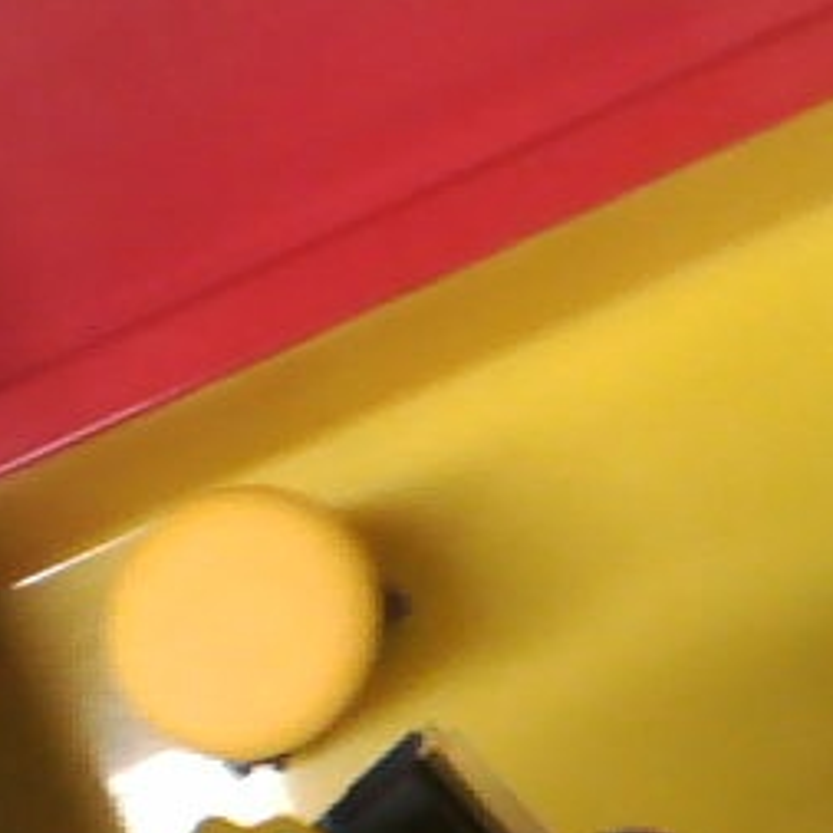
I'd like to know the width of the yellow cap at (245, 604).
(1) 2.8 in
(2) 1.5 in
2
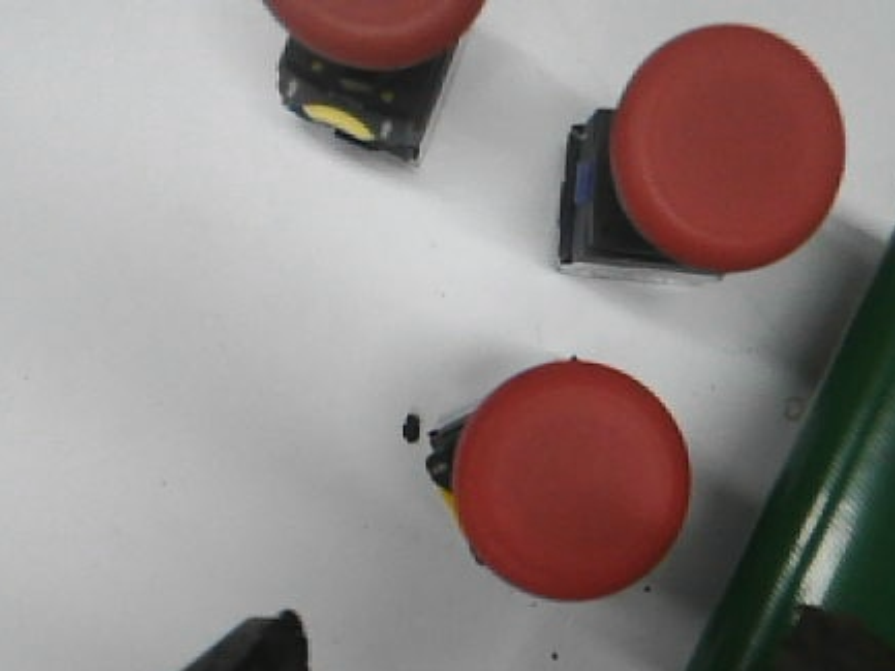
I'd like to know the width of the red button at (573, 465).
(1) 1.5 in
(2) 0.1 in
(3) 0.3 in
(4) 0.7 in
1
